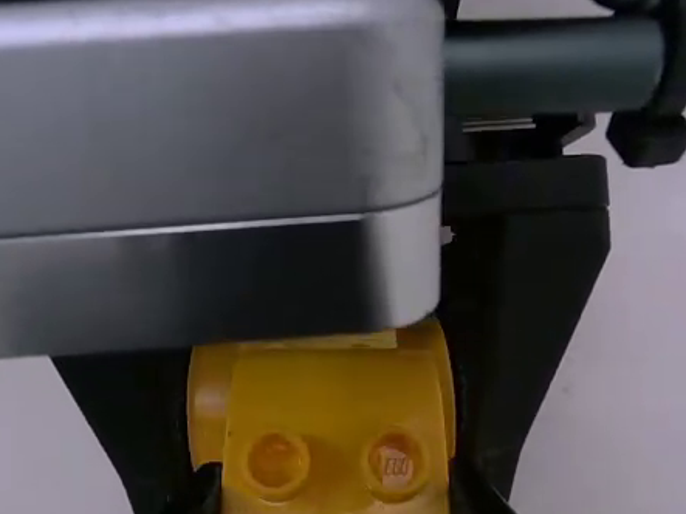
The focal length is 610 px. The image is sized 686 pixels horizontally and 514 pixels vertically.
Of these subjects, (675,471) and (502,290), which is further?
(675,471)

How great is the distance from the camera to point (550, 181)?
3.56 inches

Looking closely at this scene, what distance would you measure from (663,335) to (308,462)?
0.393 feet

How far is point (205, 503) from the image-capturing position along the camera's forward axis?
0.077 meters

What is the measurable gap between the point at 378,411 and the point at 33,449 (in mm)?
106

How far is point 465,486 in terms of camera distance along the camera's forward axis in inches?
3.18

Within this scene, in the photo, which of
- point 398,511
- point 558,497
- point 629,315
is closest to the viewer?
point 398,511

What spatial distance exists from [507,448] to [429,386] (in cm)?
2.3

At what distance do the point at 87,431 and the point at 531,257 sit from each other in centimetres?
12.0

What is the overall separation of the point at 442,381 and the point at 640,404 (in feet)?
0.278

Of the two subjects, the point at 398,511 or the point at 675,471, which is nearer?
the point at 398,511

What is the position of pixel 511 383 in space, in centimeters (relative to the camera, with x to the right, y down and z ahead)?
(2.8, 2.1, 10.1)

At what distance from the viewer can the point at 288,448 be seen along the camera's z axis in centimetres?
8.8

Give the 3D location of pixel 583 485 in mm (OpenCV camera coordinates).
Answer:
(58, 55, 145)

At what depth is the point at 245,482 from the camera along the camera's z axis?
84mm

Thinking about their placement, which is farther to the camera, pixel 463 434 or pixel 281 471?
pixel 463 434

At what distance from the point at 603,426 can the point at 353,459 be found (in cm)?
9.1

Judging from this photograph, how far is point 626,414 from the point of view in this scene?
15.3 centimetres

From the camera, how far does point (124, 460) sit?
0.110 metres

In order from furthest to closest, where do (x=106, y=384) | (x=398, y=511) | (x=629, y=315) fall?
(x=629, y=315)
(x=106, y=384)
(x=398, y=511)

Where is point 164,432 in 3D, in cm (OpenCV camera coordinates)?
(-3.2, 3.2, 10.7)

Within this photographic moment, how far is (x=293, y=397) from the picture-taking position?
9.4 centimetres

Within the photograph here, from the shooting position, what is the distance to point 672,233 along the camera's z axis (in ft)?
0.581
